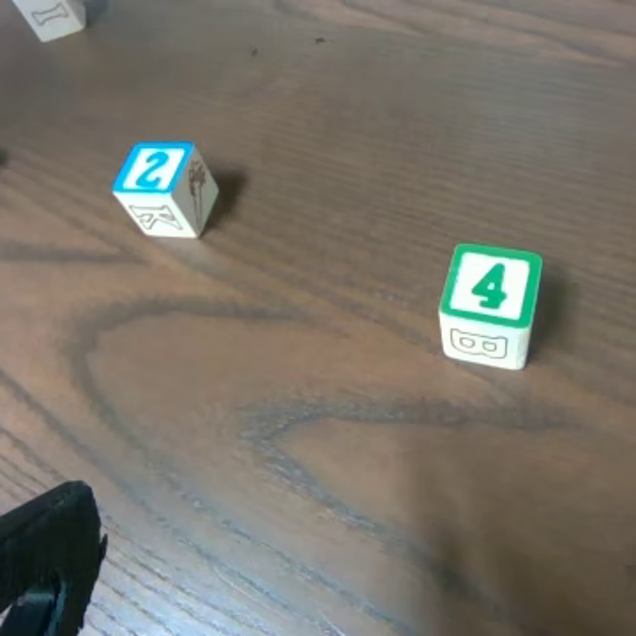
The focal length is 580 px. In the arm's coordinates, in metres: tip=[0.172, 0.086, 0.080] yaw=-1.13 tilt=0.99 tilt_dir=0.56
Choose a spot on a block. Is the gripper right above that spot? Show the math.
Block: at (490, 294)
Where the gripper would land: (422, 591)
Error right in the image ≈ 0.028 m
Error up in the image ≈ 0.085 m
Image right, in the arm's axes = (cos(yaw), sin(yaw)) = (cos(-1.13), sin(-1.13)) = (0.427, -0.904)
Image up, in the arm's axes = (-sin(yaw), cos(yaw)) = (0.904, 0.427)
Move = error right * image right + error up * image up = 0.028 * (0.427, -0.904) + 0.085 * (0.904, 0.427) = (0.089, 0.011) m
New position = tip + move = (0.172, 0.086) + (0.089, 0.011) = (0.261, 0.097) m
Length of the move = sqrt(0.089^2 + 0.011^2) = 0.090 m
Lined up (within 0.02 m)? 0.090 >= 0.02, so no
